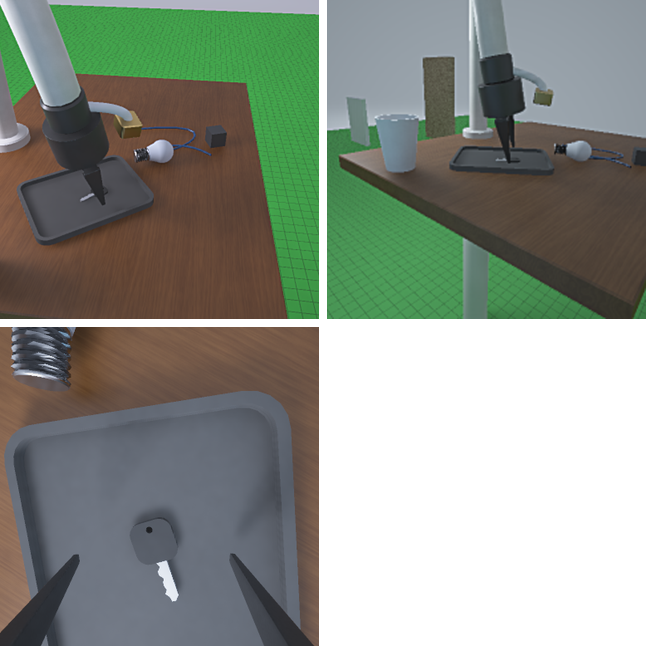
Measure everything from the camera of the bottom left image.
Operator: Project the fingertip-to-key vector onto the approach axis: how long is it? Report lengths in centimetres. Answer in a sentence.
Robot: Counting only the direction the gripper points, the key is ahead of the jaw tips by 1.0 centimetres.
